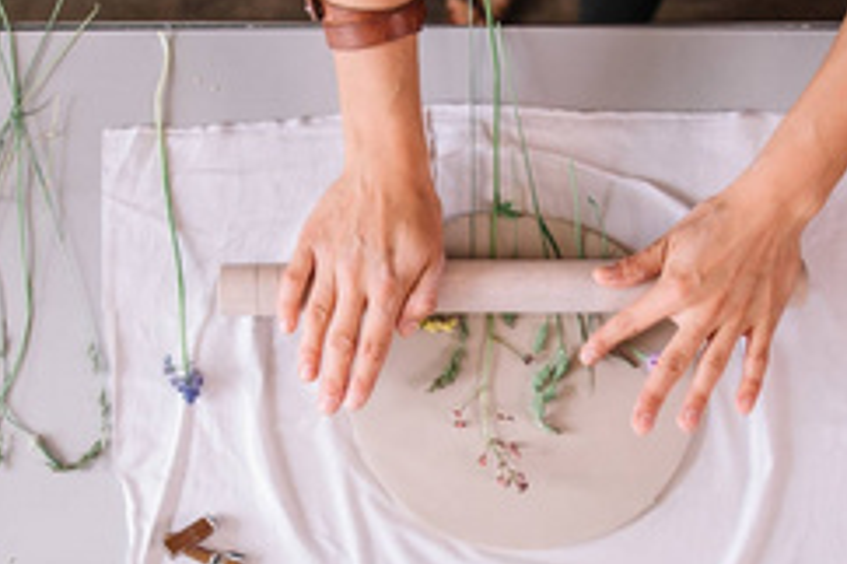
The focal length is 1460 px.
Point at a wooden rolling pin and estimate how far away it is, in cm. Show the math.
Pixel: (460, 289)
Endpoints: (218, 289), (645, 289)
Apparent span = 645 − 218 = 427 px
Physical span ≈ 29.7 cm
Distance = focal length × physical span / apparent span = 1460 × 29.7 / 427 = 101.6 cm
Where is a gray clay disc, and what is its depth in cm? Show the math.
Pixel: (547, 464)
Endpoints: (376, 390), (677, 471)
Apparent span = √((677 − 376)² + (471 − 390)²) = 312 px
Physical span ≈ 22.6 cm
Distance = focal length × physical span / apparent span = 1460 × 22.6 / 312 = 105.8 cm
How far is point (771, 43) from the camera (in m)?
1.106
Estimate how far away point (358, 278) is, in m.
0.999
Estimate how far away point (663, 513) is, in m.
1.081
